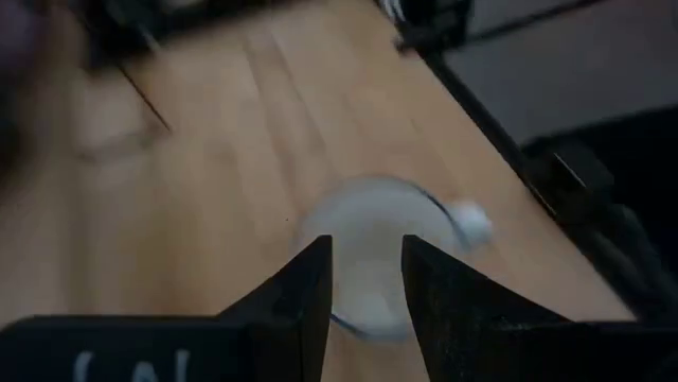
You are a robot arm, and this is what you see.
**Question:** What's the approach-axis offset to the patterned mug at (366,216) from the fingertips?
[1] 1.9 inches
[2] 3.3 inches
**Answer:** 2

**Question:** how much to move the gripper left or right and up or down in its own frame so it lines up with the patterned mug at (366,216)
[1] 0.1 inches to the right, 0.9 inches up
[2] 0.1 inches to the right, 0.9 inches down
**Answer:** 2

